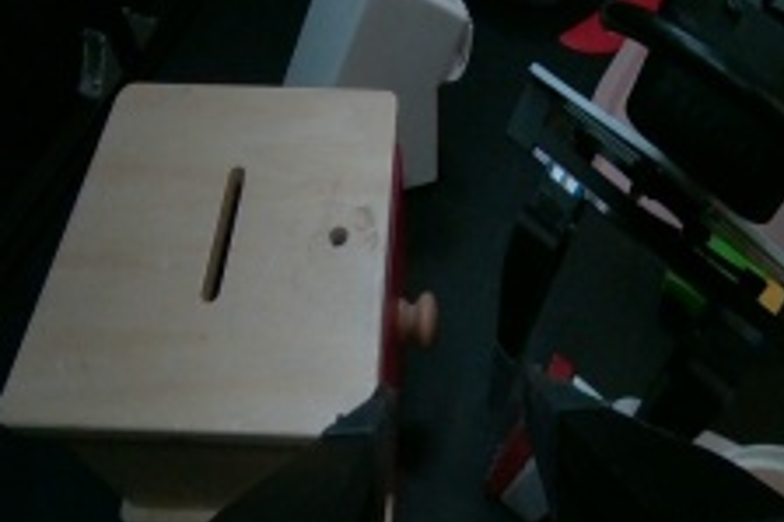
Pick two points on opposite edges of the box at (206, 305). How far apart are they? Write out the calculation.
Real size ≈ 15.0 cm
Edges: (40, 299), (390, 313)
Size in the image = sqrt((390 - 40)^2 + (313 - 299)^2) = 350 px
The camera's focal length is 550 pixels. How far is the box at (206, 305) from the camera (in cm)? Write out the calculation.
Depth = focal length * real size / size in the image = 550 * 15.0 / 350 = 23.6 cm
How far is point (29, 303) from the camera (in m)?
0.369
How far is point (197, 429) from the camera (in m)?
0.212
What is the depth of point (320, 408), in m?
0.215
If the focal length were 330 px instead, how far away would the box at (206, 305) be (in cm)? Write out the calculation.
Depth = focal length * real size / size in the image = 330 * 15.0 / 350 = 14.1 cm
